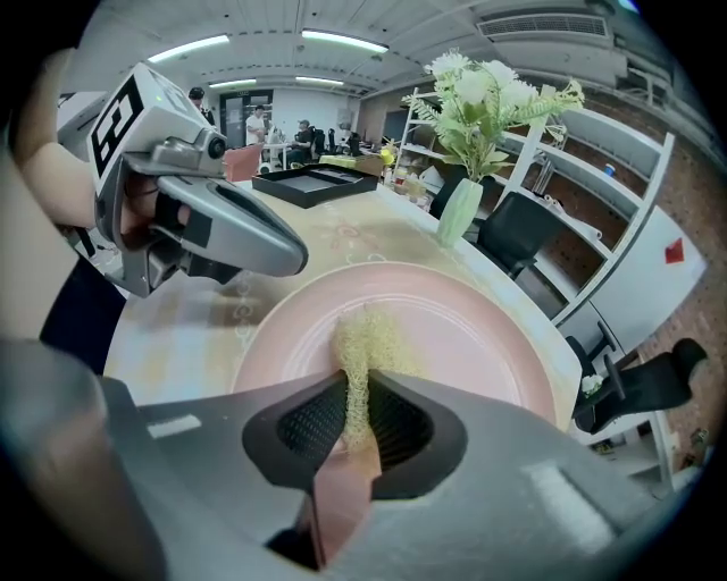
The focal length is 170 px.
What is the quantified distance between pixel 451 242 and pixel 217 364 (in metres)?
0.381

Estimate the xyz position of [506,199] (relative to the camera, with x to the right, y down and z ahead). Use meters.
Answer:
(1.172, -0.686, 1.034)

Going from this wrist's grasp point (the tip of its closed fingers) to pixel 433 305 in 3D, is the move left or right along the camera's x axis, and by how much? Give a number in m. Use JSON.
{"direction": "right", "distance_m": 0.087}

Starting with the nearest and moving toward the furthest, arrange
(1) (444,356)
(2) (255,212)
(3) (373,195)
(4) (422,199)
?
(2) (255,212), (1) (444,356), (3) (373,195), (4) (422,199)

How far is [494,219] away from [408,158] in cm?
200.3

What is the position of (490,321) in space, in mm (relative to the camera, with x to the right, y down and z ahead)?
(142, 40, 157)

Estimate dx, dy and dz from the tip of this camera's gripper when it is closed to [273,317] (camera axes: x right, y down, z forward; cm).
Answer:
(-5.3, -3.1, 0.4)

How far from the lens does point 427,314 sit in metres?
0.170

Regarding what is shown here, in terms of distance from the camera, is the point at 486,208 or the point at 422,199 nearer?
the point at 422,199

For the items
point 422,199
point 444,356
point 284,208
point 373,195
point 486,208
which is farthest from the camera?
point 486,208

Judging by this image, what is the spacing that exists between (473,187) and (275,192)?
1.320ft

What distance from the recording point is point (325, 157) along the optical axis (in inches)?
67.07

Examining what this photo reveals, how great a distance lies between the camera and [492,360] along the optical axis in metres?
0.137

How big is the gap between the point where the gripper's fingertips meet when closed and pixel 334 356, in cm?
2.3

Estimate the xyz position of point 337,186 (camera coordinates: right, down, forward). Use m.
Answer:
(-0.050, -0.232, 0.370)

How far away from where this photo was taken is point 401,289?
0.179 metres

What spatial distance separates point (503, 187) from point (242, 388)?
7.153 feet

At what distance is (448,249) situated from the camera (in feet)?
0.995

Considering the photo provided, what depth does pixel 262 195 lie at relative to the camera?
1.167 ft

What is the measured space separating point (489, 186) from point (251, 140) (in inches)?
164.99

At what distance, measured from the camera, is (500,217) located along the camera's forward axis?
1.052 meters

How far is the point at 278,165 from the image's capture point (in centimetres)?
324.4

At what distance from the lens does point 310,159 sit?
11.286 feet

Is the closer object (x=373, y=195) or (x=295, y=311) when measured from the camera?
(x=295, y=311)

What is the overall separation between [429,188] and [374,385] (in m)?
2.462

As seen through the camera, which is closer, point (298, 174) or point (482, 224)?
point (298, 174)

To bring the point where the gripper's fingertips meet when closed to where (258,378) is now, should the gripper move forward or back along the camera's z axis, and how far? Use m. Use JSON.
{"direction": "back", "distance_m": 0.018}
